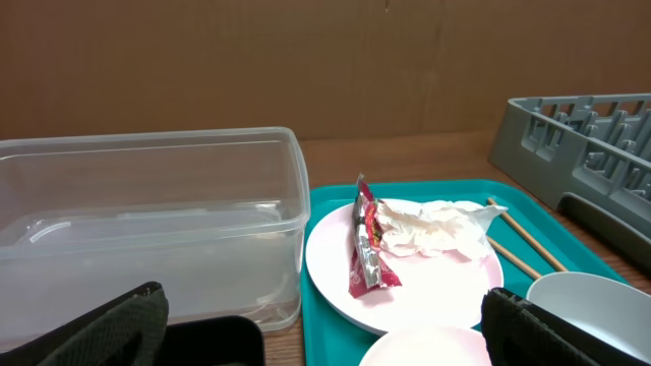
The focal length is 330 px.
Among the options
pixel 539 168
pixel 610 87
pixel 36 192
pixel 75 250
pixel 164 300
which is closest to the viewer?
pixel 164 300

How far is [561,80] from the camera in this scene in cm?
65.6

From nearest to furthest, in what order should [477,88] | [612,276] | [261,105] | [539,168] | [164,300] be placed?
[164,300] < [612,276] < [539,168] < [261,105] < [477,88]

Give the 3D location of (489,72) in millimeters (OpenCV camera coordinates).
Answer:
(307, -210, 619)

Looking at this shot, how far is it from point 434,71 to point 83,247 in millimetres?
580

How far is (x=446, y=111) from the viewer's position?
2.118ft

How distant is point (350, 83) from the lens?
585 millimetres

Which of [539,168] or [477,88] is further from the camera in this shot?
[477,88]

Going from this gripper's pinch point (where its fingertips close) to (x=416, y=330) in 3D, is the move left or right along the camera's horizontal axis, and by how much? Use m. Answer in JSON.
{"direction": "right", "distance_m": 0.066}

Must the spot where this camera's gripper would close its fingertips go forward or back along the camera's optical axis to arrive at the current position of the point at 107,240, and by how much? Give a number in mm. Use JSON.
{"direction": "forward", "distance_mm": 118}

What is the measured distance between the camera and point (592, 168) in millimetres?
403

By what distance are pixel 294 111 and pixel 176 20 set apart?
227 mm

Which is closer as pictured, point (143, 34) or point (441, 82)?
point (143, 34)

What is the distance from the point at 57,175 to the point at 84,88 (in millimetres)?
223

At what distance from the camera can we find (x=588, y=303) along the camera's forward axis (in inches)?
10.64

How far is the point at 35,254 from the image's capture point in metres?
0.21

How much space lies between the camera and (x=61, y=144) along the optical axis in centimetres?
34.7

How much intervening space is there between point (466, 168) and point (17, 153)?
1.924ft

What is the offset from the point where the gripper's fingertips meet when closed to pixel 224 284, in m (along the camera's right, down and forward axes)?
(-0.080, 0.045, 0.163)

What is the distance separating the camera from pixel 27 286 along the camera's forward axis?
0.22 metres

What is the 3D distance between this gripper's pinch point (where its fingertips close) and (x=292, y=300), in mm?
206

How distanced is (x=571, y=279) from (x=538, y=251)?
9.6cm

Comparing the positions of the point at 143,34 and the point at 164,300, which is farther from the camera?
the point at 143,34

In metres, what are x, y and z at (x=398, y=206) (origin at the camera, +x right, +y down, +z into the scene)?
(0.077, 0.025, 0.359)

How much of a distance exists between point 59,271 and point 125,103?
40.0 cm

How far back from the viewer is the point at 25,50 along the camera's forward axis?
0.48 meters

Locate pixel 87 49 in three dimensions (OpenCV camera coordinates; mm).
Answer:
(-357, -201, 488)
